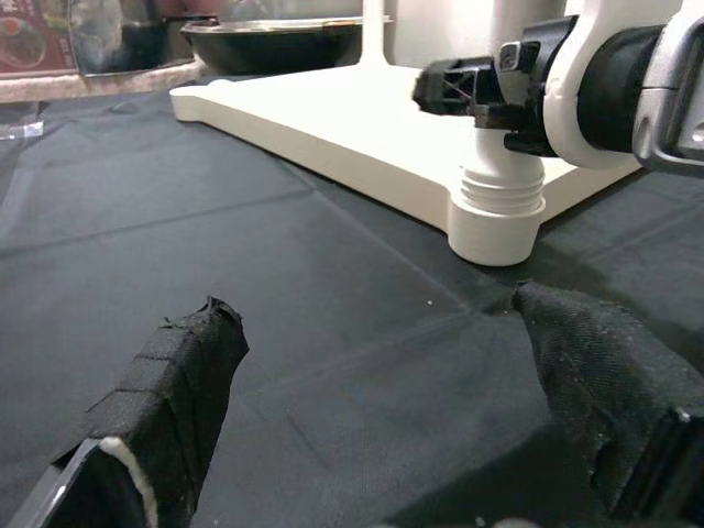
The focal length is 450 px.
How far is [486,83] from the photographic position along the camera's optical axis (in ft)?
0.739

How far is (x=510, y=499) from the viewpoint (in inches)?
6.22

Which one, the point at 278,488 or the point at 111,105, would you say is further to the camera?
the point at 111,105

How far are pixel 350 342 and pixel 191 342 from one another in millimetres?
150

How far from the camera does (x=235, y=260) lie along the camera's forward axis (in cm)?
29.3

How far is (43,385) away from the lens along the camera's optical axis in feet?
0.664

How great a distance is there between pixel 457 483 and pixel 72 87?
109.3 cm

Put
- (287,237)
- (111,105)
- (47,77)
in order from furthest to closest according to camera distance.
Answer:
(47,77), (111,105), (287,237)

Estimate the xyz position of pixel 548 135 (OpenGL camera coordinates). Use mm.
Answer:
(84, 57, -193)

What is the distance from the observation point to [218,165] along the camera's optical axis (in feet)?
1.461

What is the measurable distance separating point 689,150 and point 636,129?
0.019 metres

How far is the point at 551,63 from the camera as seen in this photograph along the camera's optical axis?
7.40 inches

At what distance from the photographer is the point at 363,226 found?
13.10 inches

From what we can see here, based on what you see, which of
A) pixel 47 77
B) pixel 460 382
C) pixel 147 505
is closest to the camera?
pixel 147 505

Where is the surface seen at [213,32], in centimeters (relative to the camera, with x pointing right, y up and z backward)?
(-25.8, 42.3, -79.3)

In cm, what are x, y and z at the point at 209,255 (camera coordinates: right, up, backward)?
(-9.9, 0.7, -29.8)

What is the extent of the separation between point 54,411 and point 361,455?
134mm

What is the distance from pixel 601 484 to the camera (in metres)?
0.073

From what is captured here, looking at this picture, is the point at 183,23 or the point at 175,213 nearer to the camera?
the point at 175,213

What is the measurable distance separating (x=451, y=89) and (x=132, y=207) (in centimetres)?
27.2

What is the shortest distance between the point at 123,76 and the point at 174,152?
0.621m

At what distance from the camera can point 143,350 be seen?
0.076 meters
